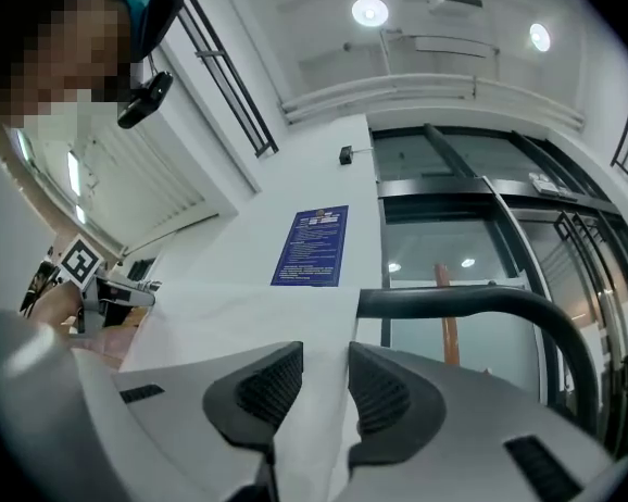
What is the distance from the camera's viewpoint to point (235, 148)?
1141 millimetres

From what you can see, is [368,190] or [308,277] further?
[368,190]

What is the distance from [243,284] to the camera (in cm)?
76.1

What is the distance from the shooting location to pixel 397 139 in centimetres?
230.5

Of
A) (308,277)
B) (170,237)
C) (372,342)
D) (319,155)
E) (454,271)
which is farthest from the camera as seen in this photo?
(170,237)

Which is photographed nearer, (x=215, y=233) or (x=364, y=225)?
(x=364, y=225)

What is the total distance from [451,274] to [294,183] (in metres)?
1.273

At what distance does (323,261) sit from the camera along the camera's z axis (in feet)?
2.180

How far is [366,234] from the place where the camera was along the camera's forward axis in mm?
678

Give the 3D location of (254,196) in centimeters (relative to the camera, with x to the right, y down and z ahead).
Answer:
(-52.5, -48.9, 139.9)

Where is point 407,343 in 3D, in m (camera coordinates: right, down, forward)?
(0.462, 0.456, 0.668)

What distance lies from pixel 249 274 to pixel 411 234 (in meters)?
1.132

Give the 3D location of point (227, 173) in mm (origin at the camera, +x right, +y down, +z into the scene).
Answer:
(-695, -630, 1196)

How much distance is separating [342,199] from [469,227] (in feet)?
3.451

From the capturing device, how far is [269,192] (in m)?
1.308

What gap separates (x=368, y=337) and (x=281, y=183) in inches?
51.28

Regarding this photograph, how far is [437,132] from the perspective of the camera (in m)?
1.718

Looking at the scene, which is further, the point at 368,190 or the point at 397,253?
the point at 397,253

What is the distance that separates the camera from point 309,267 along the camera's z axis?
0.668 meters

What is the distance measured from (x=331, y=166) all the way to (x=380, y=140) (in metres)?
2.010

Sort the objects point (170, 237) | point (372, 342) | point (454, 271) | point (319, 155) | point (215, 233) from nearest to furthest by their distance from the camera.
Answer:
point (372, 342) → point (454, 271) → point (215, 233) → point (319, 155) → point (170, 237)

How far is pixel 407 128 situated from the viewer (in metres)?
2.207

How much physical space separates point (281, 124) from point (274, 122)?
27.8 cm
